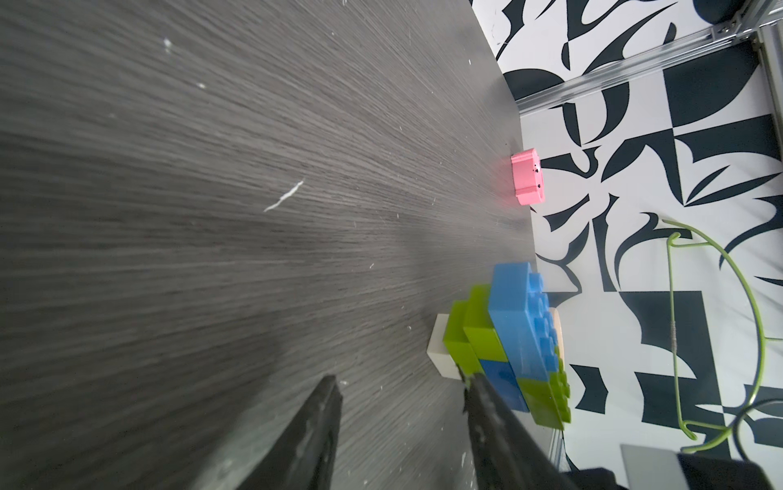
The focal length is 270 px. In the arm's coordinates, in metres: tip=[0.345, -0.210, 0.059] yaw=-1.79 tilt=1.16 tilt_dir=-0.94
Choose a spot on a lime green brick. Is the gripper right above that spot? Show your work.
Lime green brick: at (479, 329)
Where the gripper would land: (317, 378)
Gap right in the image ≈ 0.065 m
Gap up in the image ≈ 0.017 m
Image right, in the arm's axes = (cos(yaw), sin(yaw)) = (cos(-1.79), sin(-1.79)) = (-0.217, -0.976)
Image up, in the arm's axes = (-sin(yaw), cos(yaw)) = (0.976, -0.217)
Move = gap right × image right + gap up × image up = 0.065 × (-0.217, -0.976) + 0.017 × (0.976, -0.217) = (0.002, -0.067) m
Target = tip + move = (0.345, -0.210) + (0.002, -0.067) = (0.347, -0.277) m
Distance to move = √(0.002² + (-0.067)²) = 0.067 m
Lined up (within 0.02 m)? 0.067 ≥ 0.02, so no
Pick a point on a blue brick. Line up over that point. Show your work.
Blue brick: at (520, 315)
Where the gripper would land: (317, 378)
Gap right in the image ≈ 0.057 m
Gap up in the image ≈ 0.024 m
Image right, in the arm's axes = (cos(yaw), sin(yaw)) = (cos(-1.79), sin(-1.79)) = (-0.217, -0.976)
Image up, in the arm's axes = (-sin(yaw), cos(yaw)) = (0.976, -0.217)
Move = gap right × image right + gap up × image up = 0.057 × (-0.217, -0.976) + 0.024 × (0.976, -0.217) = (0.011, -0.061) m
Target = tip + move = (0.345, -0.210) + (0.011, -0.061) = (0.356, -0.271) m
Distance to move = √(0.011² + (-0.061)²) = 0.062 m
Lined up to begin with (within 0.02 m)? 0.062 ≥ 0.02, so no
